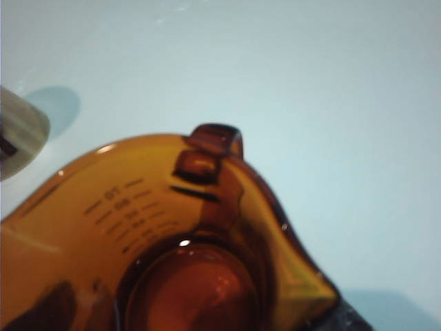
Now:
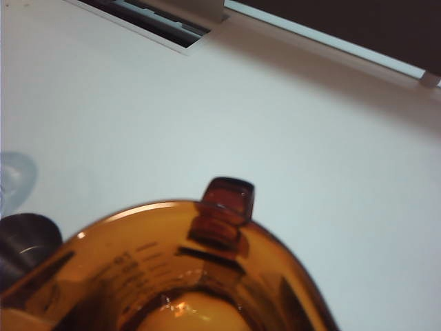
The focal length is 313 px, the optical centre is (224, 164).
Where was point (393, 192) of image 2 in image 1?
out of view
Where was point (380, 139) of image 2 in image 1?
out of view
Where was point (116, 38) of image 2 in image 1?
out of view
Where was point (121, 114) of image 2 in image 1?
out of view
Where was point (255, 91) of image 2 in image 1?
out of view
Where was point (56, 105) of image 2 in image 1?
out of view
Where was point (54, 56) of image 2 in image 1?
out of view
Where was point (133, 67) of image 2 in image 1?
out of view
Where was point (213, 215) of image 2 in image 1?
on the gripper
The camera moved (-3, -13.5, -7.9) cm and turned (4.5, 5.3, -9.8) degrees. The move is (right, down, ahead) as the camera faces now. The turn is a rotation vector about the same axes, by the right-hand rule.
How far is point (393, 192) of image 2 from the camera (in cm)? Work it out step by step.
Match in image 1: out of view, so can't triangulate
Depth by eye ≈ 32.4 cm
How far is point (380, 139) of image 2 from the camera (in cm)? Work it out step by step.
Match in image 1: out of view, so can't triangulate
Depth by eye ≈ 36.9 cm
